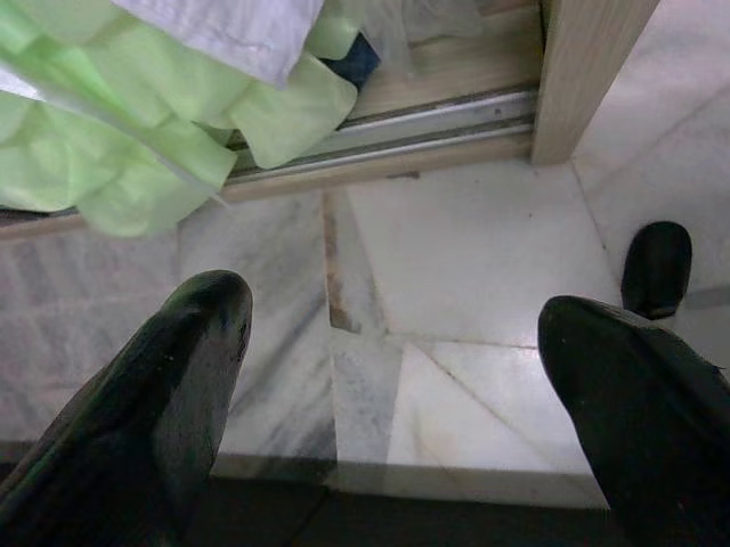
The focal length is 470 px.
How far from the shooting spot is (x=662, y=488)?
0.220ft

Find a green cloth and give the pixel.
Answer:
(138, 124)

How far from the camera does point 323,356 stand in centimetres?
72.6

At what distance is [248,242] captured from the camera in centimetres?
75.2

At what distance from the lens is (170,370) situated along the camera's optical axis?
6.6cm

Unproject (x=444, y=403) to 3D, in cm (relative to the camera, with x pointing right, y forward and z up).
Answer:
(11.0, 67.0, -18.8)

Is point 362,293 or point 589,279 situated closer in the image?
point 589,279

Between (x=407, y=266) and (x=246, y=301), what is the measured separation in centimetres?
58.2

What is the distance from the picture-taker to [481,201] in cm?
63.9

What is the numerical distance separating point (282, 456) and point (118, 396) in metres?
0.765

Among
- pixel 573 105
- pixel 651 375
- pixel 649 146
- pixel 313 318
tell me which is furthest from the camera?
pixel 313 318

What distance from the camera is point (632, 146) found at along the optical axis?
1.954 ft

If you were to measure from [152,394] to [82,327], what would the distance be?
0.933 metres

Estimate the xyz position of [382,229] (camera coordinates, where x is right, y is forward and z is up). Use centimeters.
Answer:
(2.1, 68.7, 6.6)

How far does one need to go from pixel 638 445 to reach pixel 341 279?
0.642m

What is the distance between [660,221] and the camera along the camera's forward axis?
1.895 feet

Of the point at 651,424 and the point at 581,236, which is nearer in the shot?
the point at 651,424

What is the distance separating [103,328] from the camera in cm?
83.5
